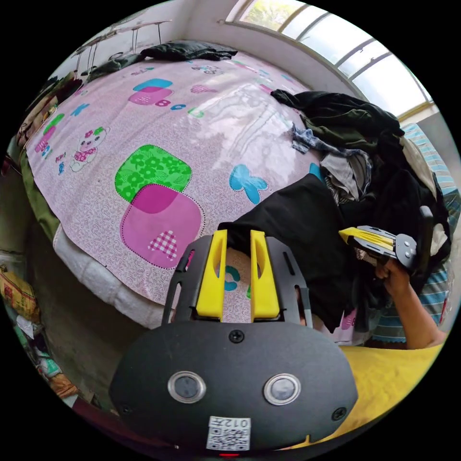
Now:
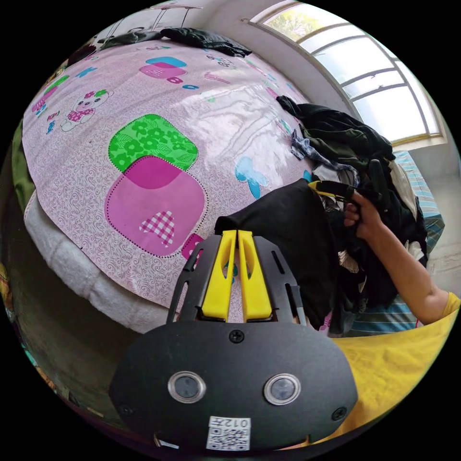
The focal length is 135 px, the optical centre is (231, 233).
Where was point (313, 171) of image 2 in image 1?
[321, 162]
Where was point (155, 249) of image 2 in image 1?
[162, 263]
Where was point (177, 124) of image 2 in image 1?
[170, 149]
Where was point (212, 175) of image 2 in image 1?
[206, 191]
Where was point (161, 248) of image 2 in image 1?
[166, 262]
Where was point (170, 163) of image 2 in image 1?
[168, 187]
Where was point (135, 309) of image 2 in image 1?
[150, 311]
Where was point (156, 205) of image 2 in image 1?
[160, 226]
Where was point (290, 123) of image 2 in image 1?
[290, 116]
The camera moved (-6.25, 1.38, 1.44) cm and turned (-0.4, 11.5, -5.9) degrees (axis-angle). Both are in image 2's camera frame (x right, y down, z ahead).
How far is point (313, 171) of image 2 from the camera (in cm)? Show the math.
In image 1: (321, 162)
Lens distortion: too large to triangulate
Depth ≈ 53.8 cm
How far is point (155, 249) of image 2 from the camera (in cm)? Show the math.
In image 1: (162, 263)
Lens distortion: too large to triangulate
Depth ≈ 18.8 cm
